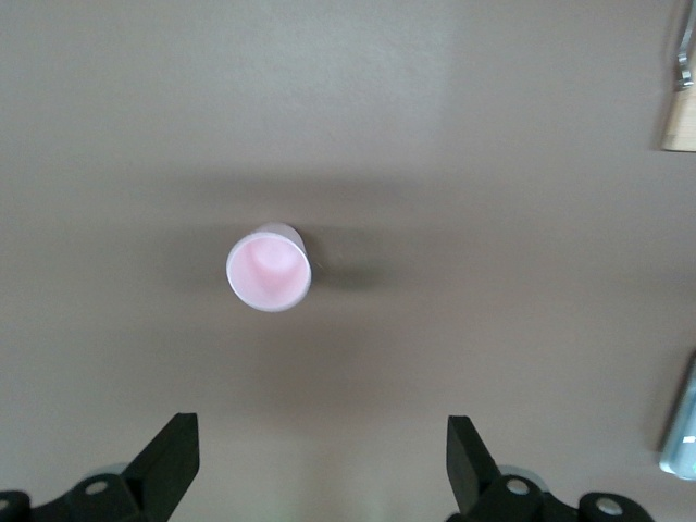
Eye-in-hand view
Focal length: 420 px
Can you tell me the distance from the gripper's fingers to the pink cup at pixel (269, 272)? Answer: approx. 12.2 inches
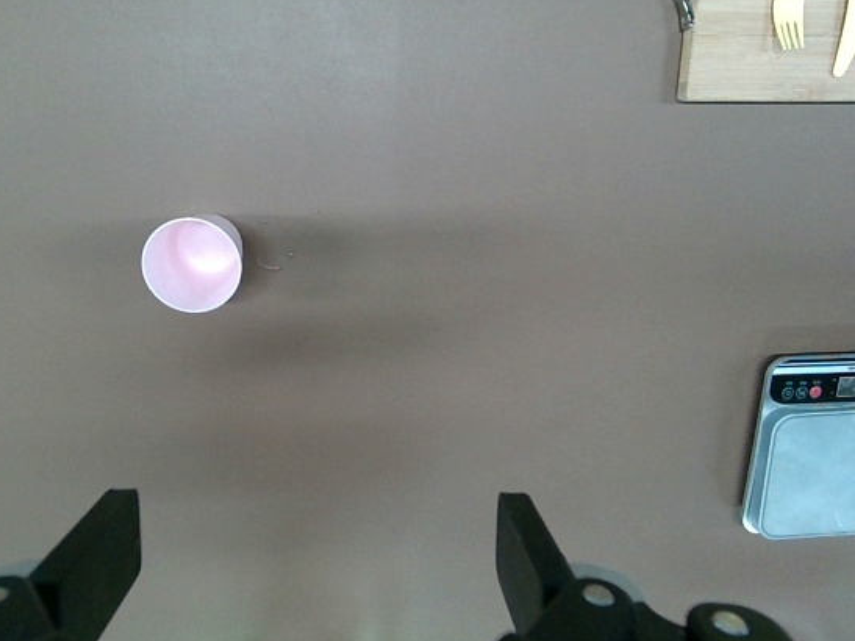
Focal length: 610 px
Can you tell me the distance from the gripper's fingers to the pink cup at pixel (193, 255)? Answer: approx. 16.0 inches
